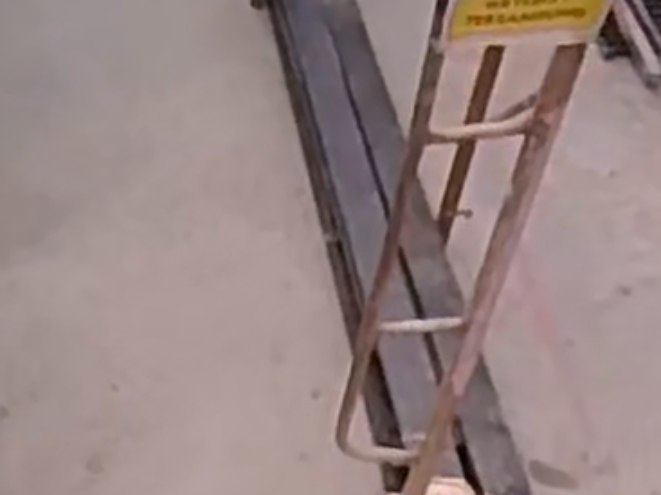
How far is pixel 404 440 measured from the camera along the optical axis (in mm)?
2899

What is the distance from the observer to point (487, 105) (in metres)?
2.92

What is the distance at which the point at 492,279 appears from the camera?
7.311ft

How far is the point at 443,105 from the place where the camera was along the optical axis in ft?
9.55

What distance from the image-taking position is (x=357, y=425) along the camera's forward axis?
296.0 cm

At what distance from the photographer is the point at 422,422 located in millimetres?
2862
